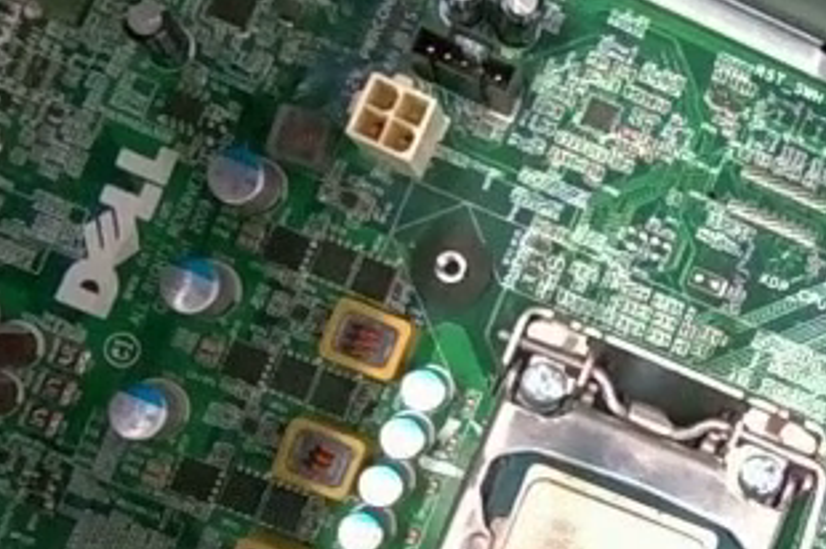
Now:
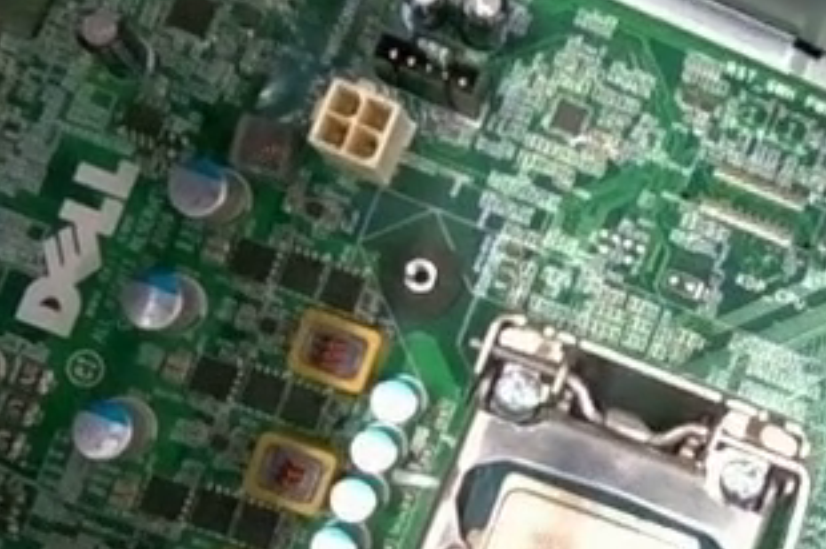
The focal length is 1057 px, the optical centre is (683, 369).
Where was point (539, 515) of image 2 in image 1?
[562, 505]
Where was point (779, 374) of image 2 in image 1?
[799, 373]
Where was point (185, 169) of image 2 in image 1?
[223, 157]
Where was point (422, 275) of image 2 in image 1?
[452, 267]
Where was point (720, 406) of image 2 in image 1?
[741, 403]
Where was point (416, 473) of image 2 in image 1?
[443, 460]
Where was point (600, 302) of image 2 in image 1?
[626, 298]
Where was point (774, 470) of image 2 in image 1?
[792, 467]
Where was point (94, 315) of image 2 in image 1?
[132, 298]
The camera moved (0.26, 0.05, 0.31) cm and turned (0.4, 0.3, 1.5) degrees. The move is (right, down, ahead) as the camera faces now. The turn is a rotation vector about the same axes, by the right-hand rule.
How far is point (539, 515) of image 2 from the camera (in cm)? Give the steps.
Match in image 1: (562, 505)
Lens distortion: small
With the camera's turn undone = (562, 505) rotated by (-0.4, -0.3, -1.5) degrees = (560, 516)
Disparity in x = 560 - 539 = 21 px
Pixels from centre = 560 - 683 = -123 px
Depth = (focal length * move right - pixels from centre * move ahead) / disparity = (1057 * 0.26 - (-123) * 0.31) / 21 = (274.82 - (-38.13)) / 21 = 312.95 / 21 = 14.9 cm
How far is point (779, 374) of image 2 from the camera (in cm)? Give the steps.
Match in image 1: (799, 373)
Lens distortion: small
With the camera's turn undone = (799, 373) rotated by (-0.4, -0.3, -1.5) degrees = (794, 377)
Disparity in x = 794 - 779 = 15 px
Pixels from centre = 794 - 683 = 111 px
Depth = (focal length * move right - pixels from centre * move ahead) / disparity = (1057 * 0.26 - 111 * 0.31) / 15 = (274.82 - 34.41) / 15 = 240.41 / 15 = 16.0 cm
